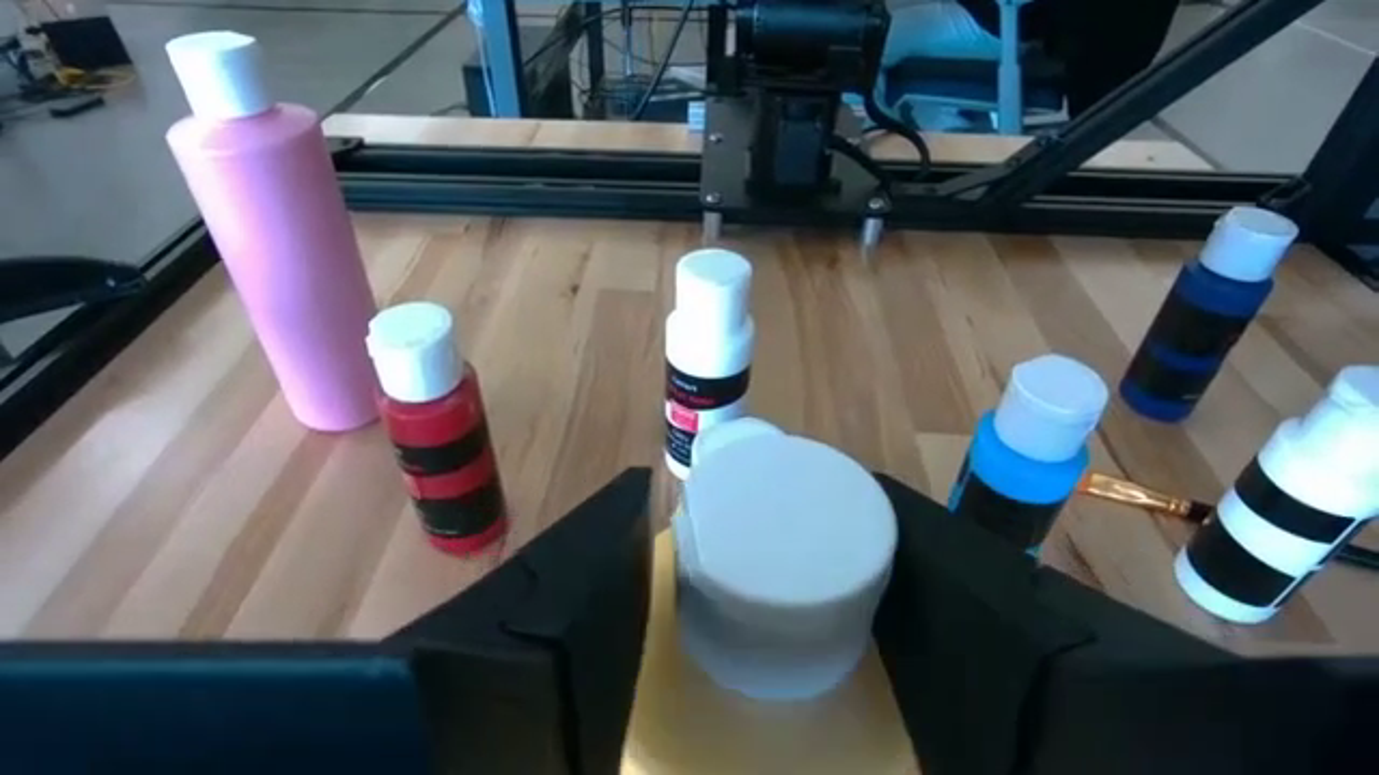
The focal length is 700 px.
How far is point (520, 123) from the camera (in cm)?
62.1
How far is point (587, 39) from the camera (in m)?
2.412
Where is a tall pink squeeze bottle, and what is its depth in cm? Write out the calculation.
Position in the image: (246, 143)
Edge pixels: (219, 254), (341, 199)
Apparent span = √((341 − 219)² + (254 − 199)²) = 134 px
Real span ≈ 4.9 cm
Depth = focal length × real span / apparent span = 700 × 4.9 / 134 = 25.6 cm
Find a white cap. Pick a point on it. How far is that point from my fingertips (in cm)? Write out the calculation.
Where the fingertips would meet: pixel (759, 516), depth ≈ 11.0 cm
White cap: pixel (218, 57), depth ≈ 23.1 cm
Forward = object depth − fingertip depth = 23.1 − 11.0 = 12.1 cm
Right of the fingertips ≈ -16.9 cm
Down from the fingertips ≈ -13.2 cm
Total distance = √(forward² + right² + down²) = √(12.1² + (-16.9)² + (-13.2)²) = 24.6 cm
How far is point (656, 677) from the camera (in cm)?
9.2
